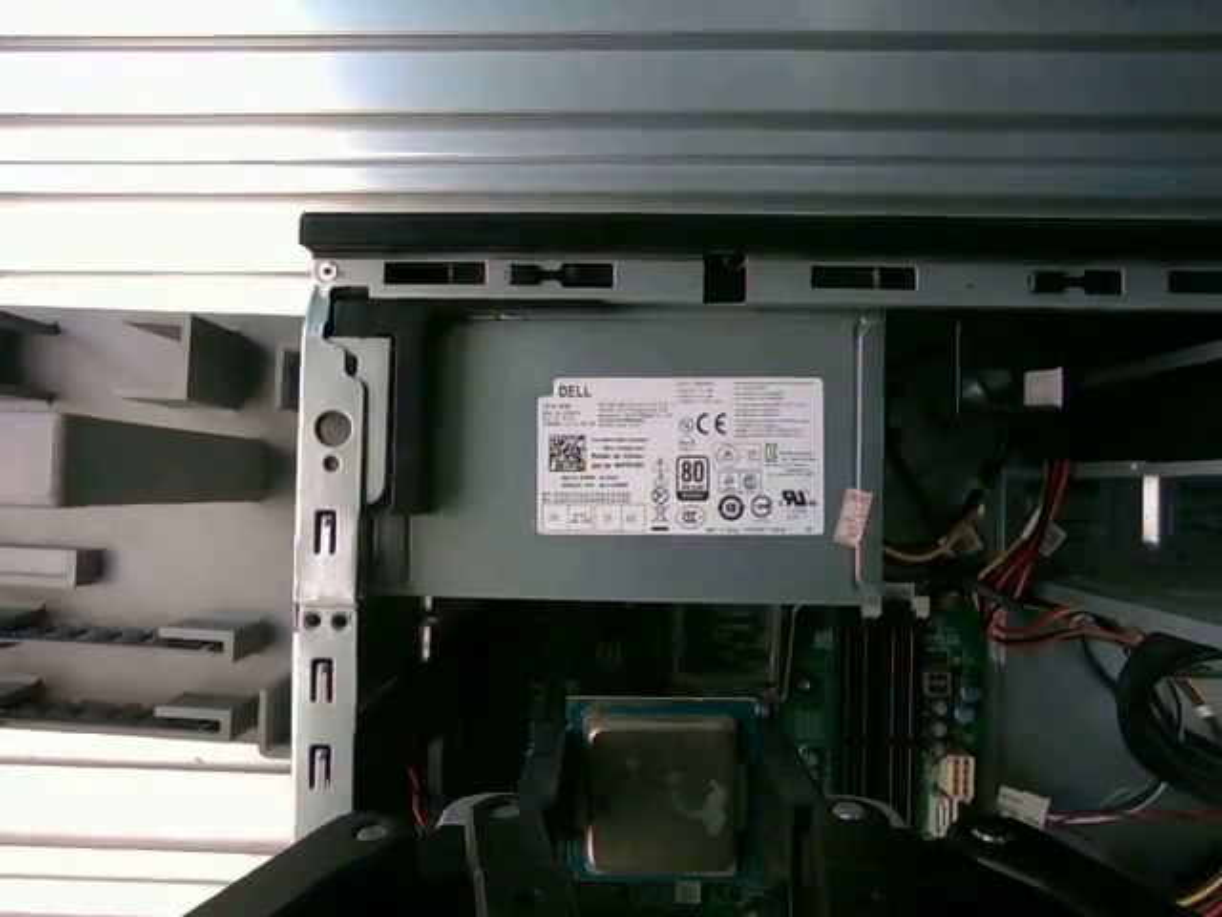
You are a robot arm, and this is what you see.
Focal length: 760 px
1. After turning the picture upside down, would the grey power supply end up nearer the top edge than the cpu?
no
2. Turn the image a quarter turn counterclockwise. Which of the cpu or the grey power supply would then be further right?
the cpu
